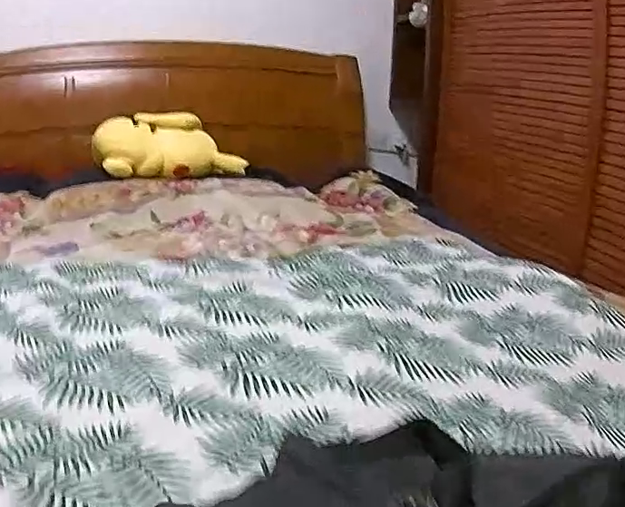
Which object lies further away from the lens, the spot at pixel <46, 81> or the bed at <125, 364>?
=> spot at pixel <46, 81>
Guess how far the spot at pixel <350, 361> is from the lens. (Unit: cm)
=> 69.1
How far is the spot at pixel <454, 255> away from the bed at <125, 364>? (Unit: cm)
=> 74.9
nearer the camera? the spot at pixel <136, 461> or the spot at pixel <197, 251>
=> spot at pixel <136, 461>
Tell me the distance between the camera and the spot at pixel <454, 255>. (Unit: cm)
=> 115.0
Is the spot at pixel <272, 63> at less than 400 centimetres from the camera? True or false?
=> True
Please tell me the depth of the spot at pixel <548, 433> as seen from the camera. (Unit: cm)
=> 57.5
